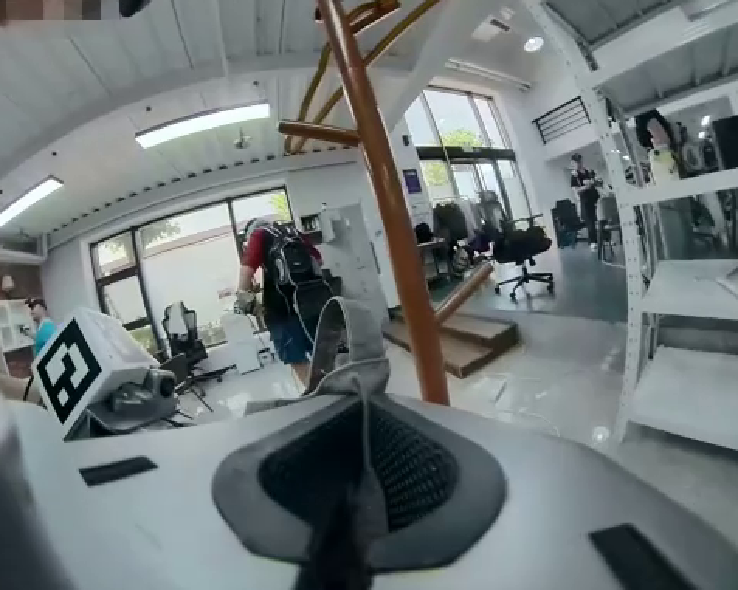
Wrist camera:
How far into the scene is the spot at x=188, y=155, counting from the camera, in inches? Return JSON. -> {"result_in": 86.9}
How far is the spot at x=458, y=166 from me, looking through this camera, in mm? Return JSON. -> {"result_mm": 3998}
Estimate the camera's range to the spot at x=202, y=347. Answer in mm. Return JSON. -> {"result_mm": 2669}
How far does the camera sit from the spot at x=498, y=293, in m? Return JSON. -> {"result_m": 2.386}
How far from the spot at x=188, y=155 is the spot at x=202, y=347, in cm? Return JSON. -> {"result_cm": 246.6}
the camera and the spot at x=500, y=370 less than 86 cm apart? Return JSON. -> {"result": false}
